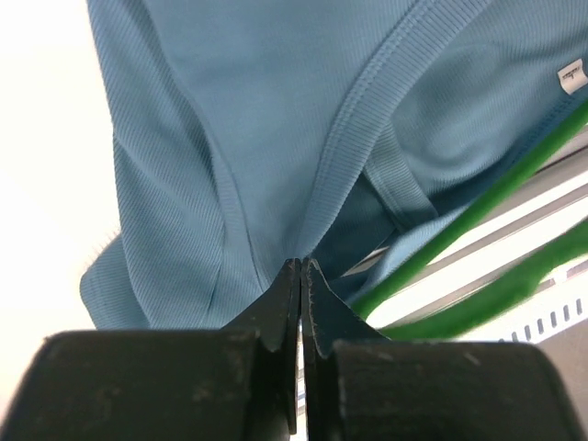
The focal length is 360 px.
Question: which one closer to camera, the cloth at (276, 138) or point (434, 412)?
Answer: point (434, 412)

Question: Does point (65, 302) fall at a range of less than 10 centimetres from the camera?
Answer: no

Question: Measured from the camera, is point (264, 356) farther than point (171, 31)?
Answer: no

